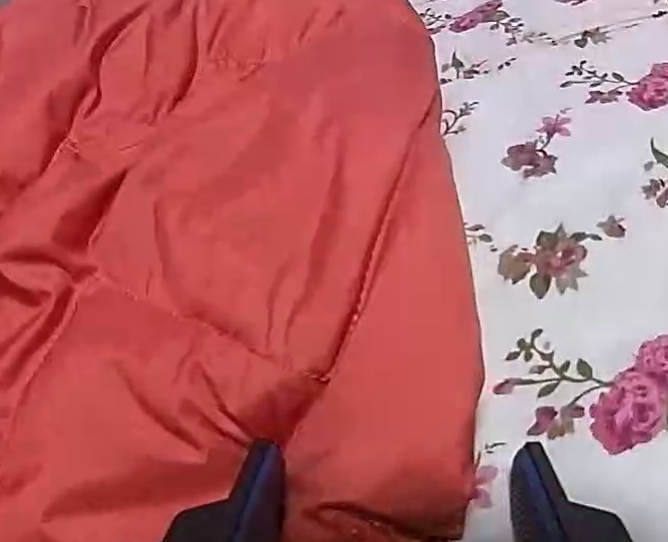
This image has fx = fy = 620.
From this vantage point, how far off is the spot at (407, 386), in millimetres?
132 mm
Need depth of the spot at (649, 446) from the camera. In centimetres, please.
11.2 cm
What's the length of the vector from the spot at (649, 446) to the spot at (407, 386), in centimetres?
5.4 cm
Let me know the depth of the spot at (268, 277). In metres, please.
0.146 m
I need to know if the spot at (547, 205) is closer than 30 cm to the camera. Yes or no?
Yes
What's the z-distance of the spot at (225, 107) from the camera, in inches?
7.0 in
